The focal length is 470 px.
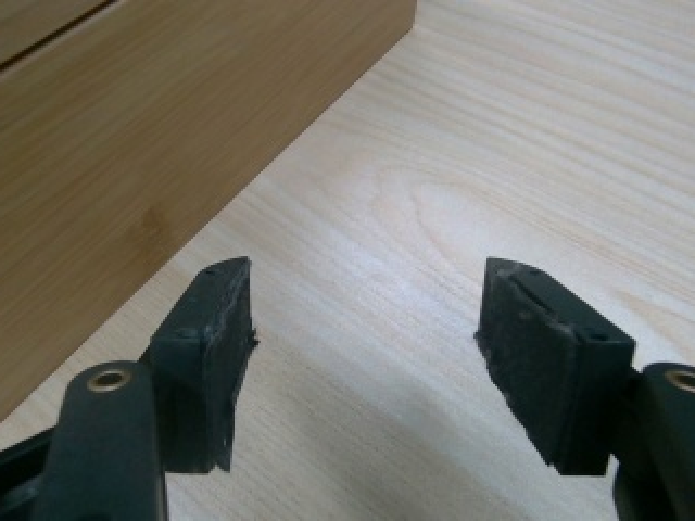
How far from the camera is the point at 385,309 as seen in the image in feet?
0.455

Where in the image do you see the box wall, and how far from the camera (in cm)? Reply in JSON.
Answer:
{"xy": [61, 185], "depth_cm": 9.9}

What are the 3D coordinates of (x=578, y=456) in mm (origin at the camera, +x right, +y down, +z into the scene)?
(35, 30, 72)

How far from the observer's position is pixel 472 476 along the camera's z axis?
0.382 feet

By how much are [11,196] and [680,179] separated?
0.197m

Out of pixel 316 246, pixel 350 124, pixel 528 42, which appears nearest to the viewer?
pixel 316 246

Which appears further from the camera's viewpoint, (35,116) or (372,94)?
(372,94)

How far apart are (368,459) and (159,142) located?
0.095 m

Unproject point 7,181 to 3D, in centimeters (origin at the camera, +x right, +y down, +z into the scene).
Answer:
(-6.6, -1.5, 8.8)

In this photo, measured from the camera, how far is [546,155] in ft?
0.559

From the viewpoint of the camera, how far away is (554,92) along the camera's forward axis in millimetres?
187

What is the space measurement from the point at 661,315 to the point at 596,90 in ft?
0.316

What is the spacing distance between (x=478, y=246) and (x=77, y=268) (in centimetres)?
11.5

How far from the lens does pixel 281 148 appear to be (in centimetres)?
16.6

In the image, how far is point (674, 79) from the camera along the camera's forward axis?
19.2cm

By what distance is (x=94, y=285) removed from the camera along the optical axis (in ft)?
0.403

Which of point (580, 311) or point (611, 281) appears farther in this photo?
point (611, 281)

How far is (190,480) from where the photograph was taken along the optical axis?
0.114 m
